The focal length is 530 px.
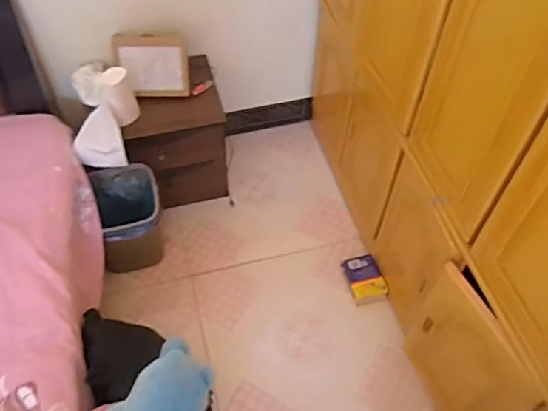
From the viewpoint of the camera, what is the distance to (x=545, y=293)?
3.001ft

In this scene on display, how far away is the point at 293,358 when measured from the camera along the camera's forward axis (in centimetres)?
157.1

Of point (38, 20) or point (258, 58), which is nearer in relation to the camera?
point (38, 20)

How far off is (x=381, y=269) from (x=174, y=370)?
1.25m

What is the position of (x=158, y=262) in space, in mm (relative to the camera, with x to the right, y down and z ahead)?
(-383, 190, 1745)

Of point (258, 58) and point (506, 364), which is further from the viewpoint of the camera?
point (258, 58)

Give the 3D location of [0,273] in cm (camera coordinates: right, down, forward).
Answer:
(-64.6, 16.2, 122.7)

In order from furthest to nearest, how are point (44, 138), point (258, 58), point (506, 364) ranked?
point (258, 58)
point (44, 138)
point (506, 364)

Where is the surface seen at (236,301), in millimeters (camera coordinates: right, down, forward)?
(-119, 302, 1669)

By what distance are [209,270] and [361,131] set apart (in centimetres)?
65.6

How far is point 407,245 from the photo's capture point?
147.0 centimetres

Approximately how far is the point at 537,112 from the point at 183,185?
113.0 centimetres

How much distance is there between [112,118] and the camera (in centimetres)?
153.3

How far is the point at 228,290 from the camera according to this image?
168.9cm

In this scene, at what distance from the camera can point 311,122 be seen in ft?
6.80

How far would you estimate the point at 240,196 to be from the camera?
6.150ft

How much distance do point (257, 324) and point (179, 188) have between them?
19.66 inches

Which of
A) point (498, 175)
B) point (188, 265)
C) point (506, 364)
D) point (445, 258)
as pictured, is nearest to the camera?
point (498, 175)

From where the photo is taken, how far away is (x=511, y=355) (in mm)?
1044

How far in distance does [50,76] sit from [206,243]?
0.74 meters

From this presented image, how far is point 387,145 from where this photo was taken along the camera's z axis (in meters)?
1.42

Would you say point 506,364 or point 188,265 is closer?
point 506,364

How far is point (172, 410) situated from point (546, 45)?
71.5 cm
